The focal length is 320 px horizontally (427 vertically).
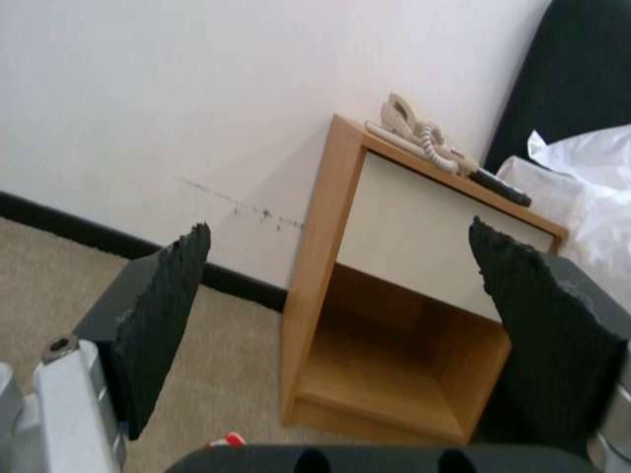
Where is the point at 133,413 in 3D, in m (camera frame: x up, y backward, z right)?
(-0.031, -0.074, -0.043)

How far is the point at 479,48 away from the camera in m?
0.798

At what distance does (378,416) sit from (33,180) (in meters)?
0.924

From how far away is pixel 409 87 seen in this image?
0.809 meters

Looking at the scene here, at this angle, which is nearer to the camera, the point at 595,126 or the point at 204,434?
the point at 204,434

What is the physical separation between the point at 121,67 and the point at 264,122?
13.27 inches

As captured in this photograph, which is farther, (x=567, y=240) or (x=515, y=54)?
(x=515, y=54)

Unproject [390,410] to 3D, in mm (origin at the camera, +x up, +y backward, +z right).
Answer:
(-280, -686, 158)

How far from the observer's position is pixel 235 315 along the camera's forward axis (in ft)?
2.794

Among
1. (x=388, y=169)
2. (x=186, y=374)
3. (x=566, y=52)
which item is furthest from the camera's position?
(x=566, y=52)

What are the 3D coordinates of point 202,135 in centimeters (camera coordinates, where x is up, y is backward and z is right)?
(19.1, -79.2, -28.5)

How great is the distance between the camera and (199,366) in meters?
0.680

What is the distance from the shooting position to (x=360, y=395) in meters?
0.691

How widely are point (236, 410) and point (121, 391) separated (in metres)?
0.621

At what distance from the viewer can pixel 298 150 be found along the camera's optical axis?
82.5cm

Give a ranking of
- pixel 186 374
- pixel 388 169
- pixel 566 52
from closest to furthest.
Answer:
1. pixel 388 169
2. pixel 186 374
3. pixel 566 52

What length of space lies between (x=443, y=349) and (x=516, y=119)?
0.486 meters

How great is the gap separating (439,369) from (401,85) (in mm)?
555

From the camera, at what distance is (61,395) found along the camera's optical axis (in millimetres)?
59

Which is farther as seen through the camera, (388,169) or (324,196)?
(324,196)

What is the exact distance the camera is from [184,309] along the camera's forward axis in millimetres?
101

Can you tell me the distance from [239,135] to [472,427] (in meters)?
0.745

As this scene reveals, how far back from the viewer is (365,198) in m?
0.533
